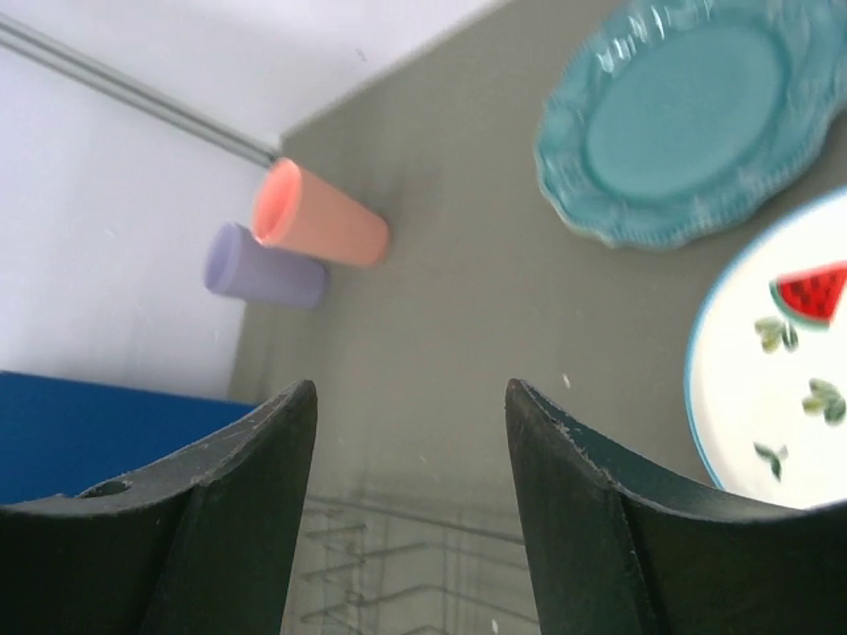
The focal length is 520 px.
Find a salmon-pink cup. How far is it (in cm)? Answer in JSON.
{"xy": [301, 214], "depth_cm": 49.5}
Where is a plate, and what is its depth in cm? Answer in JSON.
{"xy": [695, 106], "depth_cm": 34.9}
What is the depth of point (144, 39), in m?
0.681
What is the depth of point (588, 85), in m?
0.409
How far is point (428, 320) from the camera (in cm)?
50.3
